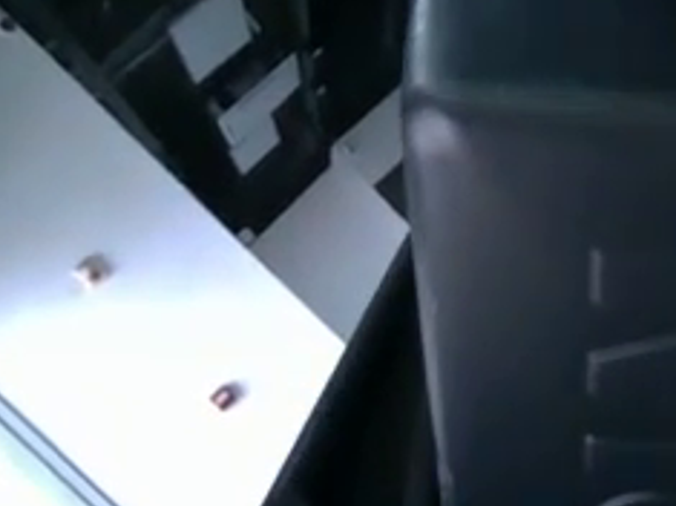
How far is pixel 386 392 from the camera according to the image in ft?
0.296

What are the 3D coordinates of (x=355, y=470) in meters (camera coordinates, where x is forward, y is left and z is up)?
(0.085, -0.002, -0.019)

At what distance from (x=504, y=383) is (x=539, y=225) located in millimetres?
12

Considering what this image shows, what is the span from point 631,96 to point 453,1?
13mm

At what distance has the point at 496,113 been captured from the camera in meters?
0.049

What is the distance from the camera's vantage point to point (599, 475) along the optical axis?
2.44 inches

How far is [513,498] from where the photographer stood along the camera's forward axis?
0.214 ft

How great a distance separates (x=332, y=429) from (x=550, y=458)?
0.094 ft

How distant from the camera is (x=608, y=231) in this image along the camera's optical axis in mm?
51

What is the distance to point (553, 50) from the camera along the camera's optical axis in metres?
0.051

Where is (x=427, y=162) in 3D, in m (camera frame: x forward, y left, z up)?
(0.052, -0.005, 0.005)

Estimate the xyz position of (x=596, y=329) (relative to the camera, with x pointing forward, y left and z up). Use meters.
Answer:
(0.055, -0.015, -0.005)

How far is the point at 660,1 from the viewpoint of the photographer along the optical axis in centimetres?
5.3

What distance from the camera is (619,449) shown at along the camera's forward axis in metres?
0.060

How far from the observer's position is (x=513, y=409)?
0.060 m
